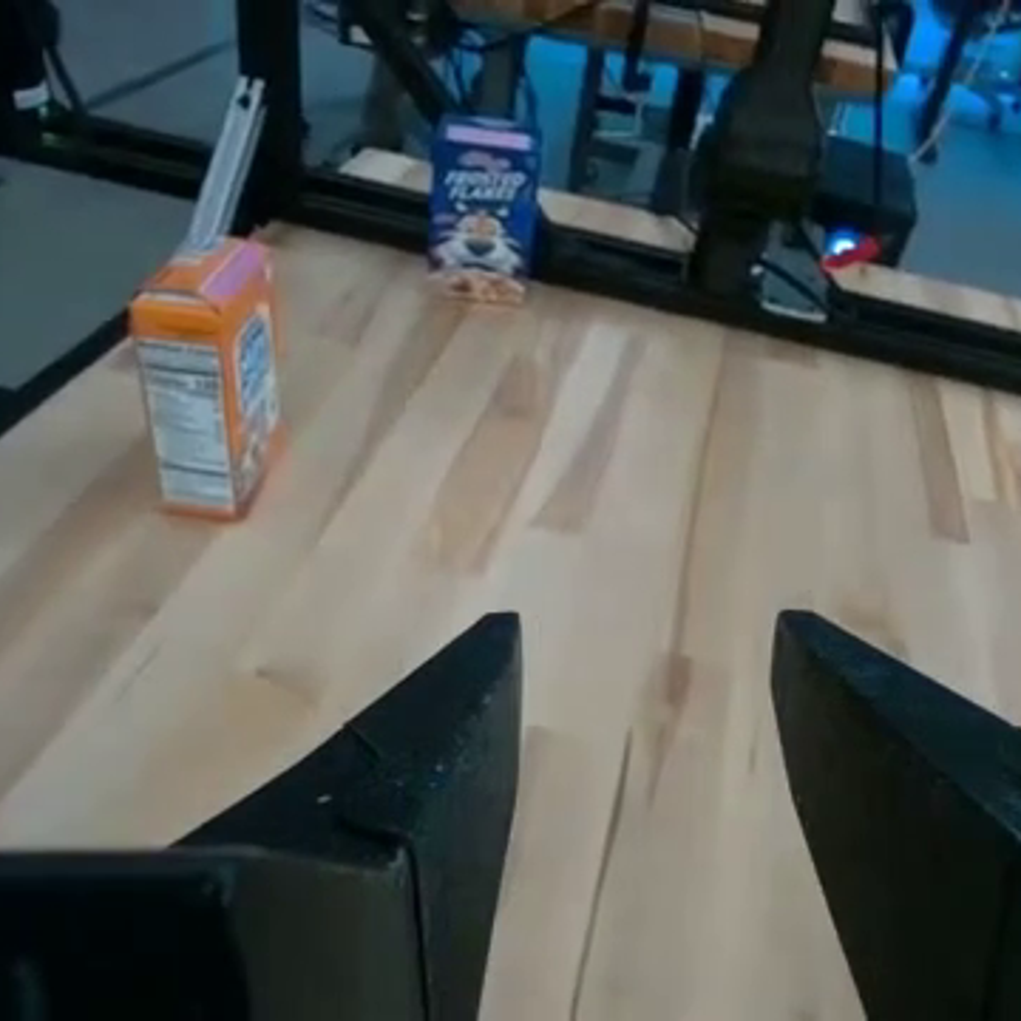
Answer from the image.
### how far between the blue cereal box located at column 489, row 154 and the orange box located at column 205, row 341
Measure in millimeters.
287

